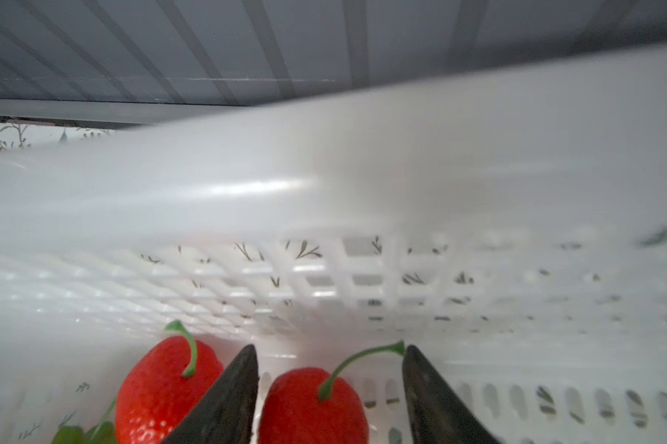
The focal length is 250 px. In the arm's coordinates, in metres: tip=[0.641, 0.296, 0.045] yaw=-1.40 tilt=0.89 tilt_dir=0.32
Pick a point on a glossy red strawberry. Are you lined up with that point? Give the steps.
Glossy red strawberry: pixel (161, 392)
Where the gripper would land, going straight down: (333, 359)
Gap right in the picture ≈ -0.063 m
Gap up in the picture ≈ -0.010 m
Picture right, in the arm's axes = (cos(yaw), sin(yaw)) = (cos(-1.40), sin(-1.40)) = (0.170, -0.985)
Picture up, in the arm's axes = (-sin(yaw), cos(yaw)) = (0.985, 0.170)
Move = gap right * picture right + gap up * picture up = -0.063 * (0.170, -0.985) + (-0.010) * (0.985, 0.170) = (-0.021, 0.060) m
Target = tip + move = (0.641, 0.296) + (-0.021, 0.060) = (0.620, 0.356) m
Length of the move = sqrt((-0.021)^2 + 0.060^2) = 0.064 m
Lined up (within 0.02 m)? 0.064 >= 0.02, so no
